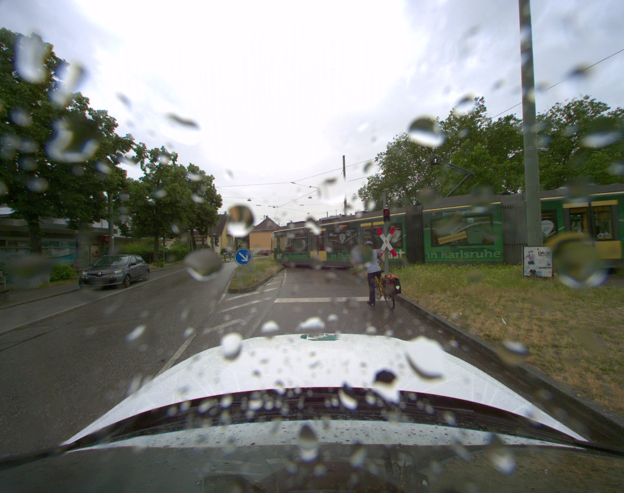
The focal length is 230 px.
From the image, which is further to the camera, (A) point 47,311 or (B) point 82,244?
(B) point 82,244

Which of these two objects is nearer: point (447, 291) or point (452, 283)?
point (447, 291)

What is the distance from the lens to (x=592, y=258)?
8.61 meters

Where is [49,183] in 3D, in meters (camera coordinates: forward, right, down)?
(12.98, -14.80, -3.40)

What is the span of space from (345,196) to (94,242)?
25.4m

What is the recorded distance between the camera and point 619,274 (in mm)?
8039

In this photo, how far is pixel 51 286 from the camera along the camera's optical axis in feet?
37.3

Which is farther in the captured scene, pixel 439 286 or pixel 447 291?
pixel 439 286

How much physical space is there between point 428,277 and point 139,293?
10.9 m

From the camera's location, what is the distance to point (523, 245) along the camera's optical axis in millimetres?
6903

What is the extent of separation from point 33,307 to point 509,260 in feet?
55.4

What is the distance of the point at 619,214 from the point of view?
8.42 meters

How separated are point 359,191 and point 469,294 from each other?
5589 millimetres

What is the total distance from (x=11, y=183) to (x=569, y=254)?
24.2 metres

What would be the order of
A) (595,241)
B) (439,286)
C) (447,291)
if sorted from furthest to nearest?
(595,241) → (439,286) → (447,291)

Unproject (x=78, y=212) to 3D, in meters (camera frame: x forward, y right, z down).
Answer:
(13.65, -13.92, -1.88)

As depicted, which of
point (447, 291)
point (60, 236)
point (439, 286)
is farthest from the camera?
point (60, 236)

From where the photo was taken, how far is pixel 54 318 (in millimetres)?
6232

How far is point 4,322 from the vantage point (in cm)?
586

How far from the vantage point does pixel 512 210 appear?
9439mm

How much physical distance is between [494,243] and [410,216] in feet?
11.5

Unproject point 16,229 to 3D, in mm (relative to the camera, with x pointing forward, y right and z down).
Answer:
(15586, -20047, -1066)

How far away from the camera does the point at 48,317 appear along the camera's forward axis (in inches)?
248
